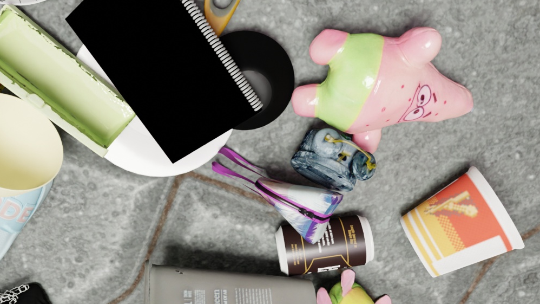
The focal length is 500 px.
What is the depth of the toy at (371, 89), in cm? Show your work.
Endpoints: (290, 101), (473, 101)
Physical size: about 22.6 cm
Size in pixels = 473 - 290 = 183 px
Distance = focal length * physical size / size in pixels = 500 * 22.6 / 183 = 61.7 cm
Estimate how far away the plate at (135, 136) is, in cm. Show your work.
Endpoints: (76, 54), (226, 141)
Physical size: about 22.0 cm
Size in pixels = sqrt((226 - 76)^2 + (141 - 54)^2) = 173 px
Distance = focal length * physical size / size in pixels = 500 * 22.0 / 173 = 63.6 cm
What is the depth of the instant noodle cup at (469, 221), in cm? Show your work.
Endpoints: (417, 255), (502, 204)
Physical size: about 13.7 cm
Size in pixels = sqrt((502 - 417)^2 + (255 - 204)^2) = 99 px
Distance = focal length * physical size / size in pixels = 500 * 13.7 / 99 = 69.2 cm
